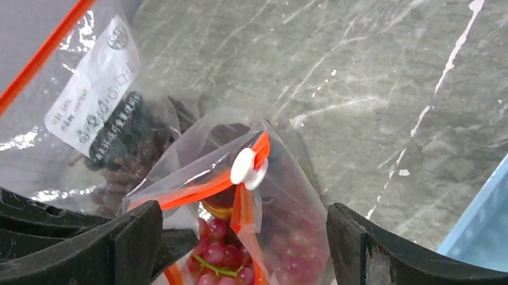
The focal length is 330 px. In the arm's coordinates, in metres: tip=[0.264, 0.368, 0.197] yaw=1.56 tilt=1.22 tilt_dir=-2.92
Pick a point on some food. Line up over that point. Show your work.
Food: at (225, 268)
Where the gripper would land: (363, 234)
Gap right in the picture ~ -0.098 m
Gap up in the picture ~ -0.029 m
Picture right, in the arm's axes = (cos(yaw), sin(yaw)) = (cos(1.56), sin(1.56)) = (0.011, 1.000)
Picture up, in the arm's axes = (-sin(yaw), cos(yaw)) = (-1.000, 0.011)
Move = gap right * picture right + gap up * picture up = -0.098 * (0.011, 1.000) + (-0.029) * (-1.000, 0.011) = (0.028, -0.098) m
Goal = tip + move = (0.264, 0.368) + (0.028, -0.098) = (0.292, 0.270) m
Distance to move = sqrt(0.028**2 + (-0.098)**2) = 0.102 m
Lined up before the move (within 0.02 m)? 0.102 >= 0.02, so no
